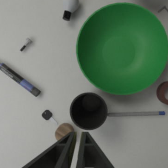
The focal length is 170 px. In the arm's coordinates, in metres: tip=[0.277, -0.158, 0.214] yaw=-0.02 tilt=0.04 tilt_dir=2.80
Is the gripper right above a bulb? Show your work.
Bulb: at (69, 5)
Spot straight below the gripper: (92, 95)
Offset right in the image ≈ -0.047 m
Offset up in the image ≈ 0.191 m
Image right, in the arm's axes = (cos(yaw), sin(yaw)) = (cos(-0.02), sin(-0.02)) = (1.000, -0.020)
Image up, in the arm's axes = (-sin(yaw), cos(yaw)) = (0.020, 1.000)
Move = offset right · image right + offset up · image up = -0.047 · (1.000, -0.020) + 0.191 · (0.020, 1.000) = (-0.043, 0.192) m
Target = tip + move = (0.277, -0.158) + (-0.043, 0.192) = (0.234, 0.034) m
Distance to move = √((-0.043)² + 0.192²) = 0.197 m
Lined up (within 0.02 m)? 0.197 ≥ 0.02, so no
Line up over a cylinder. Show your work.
Cylinder: at (63, 130)
Spot straight below the gripper: (92, 95)
Offset right in the image ≈ -0.061 m
Offset up in the image ≈ -0.074 m
Image right, in the arm's axes = (cos(yaw), sin(yaw)) = (cos(-0.02), sin(-0.02)) = (1.000, -0.020)
Image up, in the arm's axes = (-sin(yaw), cos(yaw)) = (0.020, 1.000)
Move = offset right · image right + offset up · image up = -0.061 · (1.000, -0.020) + (-0.074) · (0.020, 1.000) = (-0.062, -0.073) m
Target = tip + move = (0.277, -0.158) + (-0.062, -0.073) = (0.215, -0.231) m
Distance to move = √((-0.062)² + (-0.073)²) = 0.096 m
Lined up before moving (within 0.02 m)? 0.096 ≥ 0.02, so no
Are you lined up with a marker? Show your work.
Marker: at (17, 77)
Spot straight below the gripper: (92, 95)
Offset right in the image ≈ -0.168 m
Offset up in the image ≈ 0.039 m
Image right, in the arm's axes = (cos(yaw), sin(yaw)) = (cos(-0.02), sin(-0.02)) = (1.000, -0.020)
Image up, in the arm's axes = (-sin(yaw), cos(yaw)) = (0.020, 1.000)
Move = offset right · image right + offset up · image up = -0.168 · (1.000, -0.020) + 0.039 · (0.020, 1.000) = (-0.167, 0.042) m
Target = tip + move = (0.277, -0.158) + (-0.167, 0.042) = (0.110, -0.116) m
Distance to move = √((-0.167)² + 0.042²) = 0.172 m
Lined up (within 0.02 m)? 0.172 ≥ 0.02, so no
